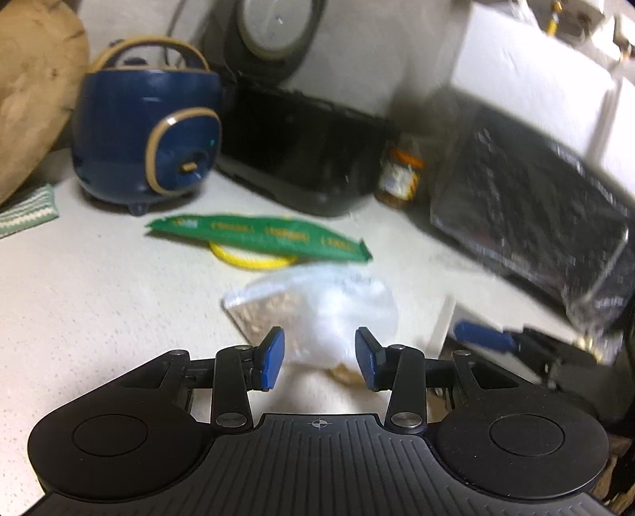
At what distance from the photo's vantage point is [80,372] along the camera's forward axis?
0.496 ft

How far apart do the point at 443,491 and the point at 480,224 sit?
0.512 metres

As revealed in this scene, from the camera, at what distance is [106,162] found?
257mm

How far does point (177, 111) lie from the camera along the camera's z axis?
264mm

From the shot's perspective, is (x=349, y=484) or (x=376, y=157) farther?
(x=376, y=157)

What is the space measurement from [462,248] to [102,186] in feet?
1.941

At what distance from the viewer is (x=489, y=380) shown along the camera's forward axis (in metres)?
0.075

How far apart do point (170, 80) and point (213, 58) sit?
0.845ft

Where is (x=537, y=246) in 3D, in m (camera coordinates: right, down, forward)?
(0.379, -0.023, 0.413)

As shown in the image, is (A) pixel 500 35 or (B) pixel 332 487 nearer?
(B) pixel 332 487

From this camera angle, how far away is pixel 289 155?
41.2 centimetres

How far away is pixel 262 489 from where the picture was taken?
40 mm

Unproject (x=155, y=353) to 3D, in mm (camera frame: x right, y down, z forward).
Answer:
(-121, 70, 192)

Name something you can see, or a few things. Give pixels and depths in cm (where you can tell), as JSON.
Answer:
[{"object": "green snack wrapper", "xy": [258, 236], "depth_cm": 30.3}, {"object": "white counter", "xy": [99, 318], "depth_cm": 19.6}, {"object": "yellow ring", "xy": [246, 257]}, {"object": "dark foil-covered appliance", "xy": [536, 206], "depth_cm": 39.2}, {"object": "crumpled clear plastic bag", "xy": [317, 305]}]

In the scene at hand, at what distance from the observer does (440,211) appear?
19.60 inches

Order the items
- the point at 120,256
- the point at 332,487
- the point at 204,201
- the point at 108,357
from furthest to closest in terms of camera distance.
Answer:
1. the point at 204,201
2. the point at 120,256
3. the point at 108,357
4. the point at 332,487

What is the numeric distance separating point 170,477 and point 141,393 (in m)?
0.031

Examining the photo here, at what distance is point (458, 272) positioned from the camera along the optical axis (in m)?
0.448
